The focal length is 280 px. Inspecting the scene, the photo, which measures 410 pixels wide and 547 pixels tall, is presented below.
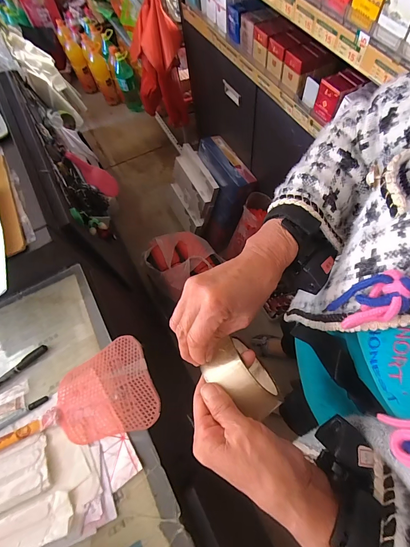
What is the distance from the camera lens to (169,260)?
114.5 cm

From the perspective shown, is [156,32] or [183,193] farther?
[183,193]

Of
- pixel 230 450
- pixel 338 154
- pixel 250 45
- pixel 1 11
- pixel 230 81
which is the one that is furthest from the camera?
pixel 1 11

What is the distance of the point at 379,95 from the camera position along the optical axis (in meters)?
0.26

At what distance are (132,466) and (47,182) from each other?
49.0 cm

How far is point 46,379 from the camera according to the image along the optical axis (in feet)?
1.50

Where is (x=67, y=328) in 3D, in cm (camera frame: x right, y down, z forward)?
(-21.2, 8.4, 48.0)

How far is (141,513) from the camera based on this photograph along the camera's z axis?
1.243 ft

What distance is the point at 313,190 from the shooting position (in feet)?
0.95

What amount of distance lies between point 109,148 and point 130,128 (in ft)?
0.55

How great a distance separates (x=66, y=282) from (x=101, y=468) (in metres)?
0.28

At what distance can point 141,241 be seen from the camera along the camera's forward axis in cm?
144.8

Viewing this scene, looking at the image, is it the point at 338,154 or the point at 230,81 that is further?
the point at 230,81

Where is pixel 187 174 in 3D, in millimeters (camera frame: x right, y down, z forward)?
(-64, -425, 1188)

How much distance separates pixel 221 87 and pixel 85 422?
1001 mm

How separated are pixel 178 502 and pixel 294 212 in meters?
0.39

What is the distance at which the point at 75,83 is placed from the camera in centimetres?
203.3

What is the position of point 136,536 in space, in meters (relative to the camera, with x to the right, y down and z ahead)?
(-0.078, 0.317, 0.372)

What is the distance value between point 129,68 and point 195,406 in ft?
6.14

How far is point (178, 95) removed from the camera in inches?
46.84

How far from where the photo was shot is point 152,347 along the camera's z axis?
1098 mm

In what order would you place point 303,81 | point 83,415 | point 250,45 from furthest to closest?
point 250,45, point 303,81, point 83,415

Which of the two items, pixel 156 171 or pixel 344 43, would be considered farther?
pixel 156 171
